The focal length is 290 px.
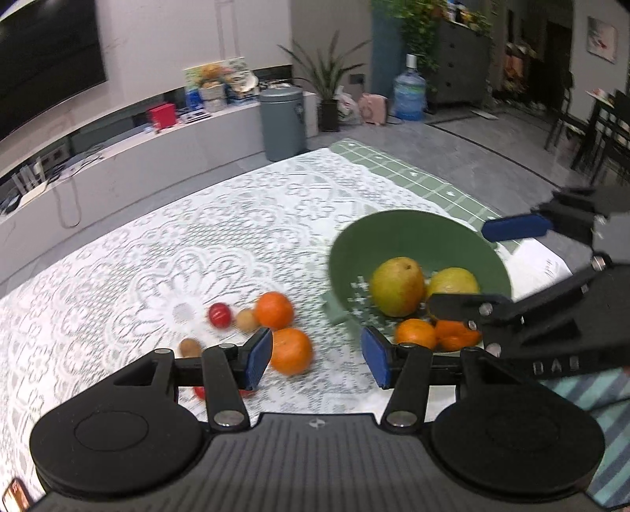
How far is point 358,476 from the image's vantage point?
4.3cm

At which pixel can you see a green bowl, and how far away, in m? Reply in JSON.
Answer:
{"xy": [417, 240], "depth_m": 0.356}

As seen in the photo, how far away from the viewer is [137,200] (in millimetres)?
1356

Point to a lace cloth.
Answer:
[165, 236]

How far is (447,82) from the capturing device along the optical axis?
2215 millimetres

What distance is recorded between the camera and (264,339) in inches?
5.04

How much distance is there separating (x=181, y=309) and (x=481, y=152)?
6.898ft

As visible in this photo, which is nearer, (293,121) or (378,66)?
(293,121)

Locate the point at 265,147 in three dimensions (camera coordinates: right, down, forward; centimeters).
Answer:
(-29.6, -66.6, 160.0)

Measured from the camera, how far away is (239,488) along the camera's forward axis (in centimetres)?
4.0

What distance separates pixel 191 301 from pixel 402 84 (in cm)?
238.4

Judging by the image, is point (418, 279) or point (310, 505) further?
point (418, 279)

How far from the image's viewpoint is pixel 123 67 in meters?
1.07

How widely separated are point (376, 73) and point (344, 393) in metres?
2.56

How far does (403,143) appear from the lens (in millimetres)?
1783

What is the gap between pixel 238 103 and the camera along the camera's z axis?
1.51m

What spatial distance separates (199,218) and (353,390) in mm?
387

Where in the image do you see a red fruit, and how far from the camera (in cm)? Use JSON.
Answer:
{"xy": [219, 314], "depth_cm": 31.3}

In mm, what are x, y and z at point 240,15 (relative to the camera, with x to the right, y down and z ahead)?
(-459, -1504, 1270)

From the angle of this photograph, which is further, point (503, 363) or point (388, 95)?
point (388, 95)
